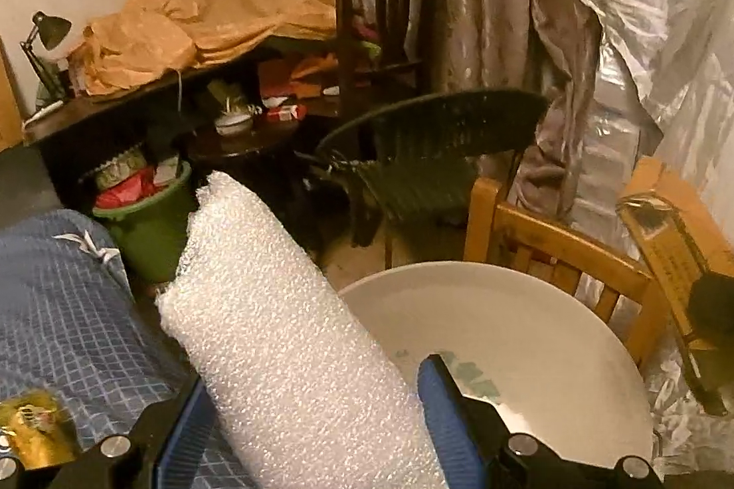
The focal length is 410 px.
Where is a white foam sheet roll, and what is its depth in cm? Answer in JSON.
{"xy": [319, 415], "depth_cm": 10.3}
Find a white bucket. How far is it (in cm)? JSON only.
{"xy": [518, 343], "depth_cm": 31.7}
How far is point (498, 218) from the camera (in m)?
0.413
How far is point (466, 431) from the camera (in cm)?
7.9
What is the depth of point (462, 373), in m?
0.373
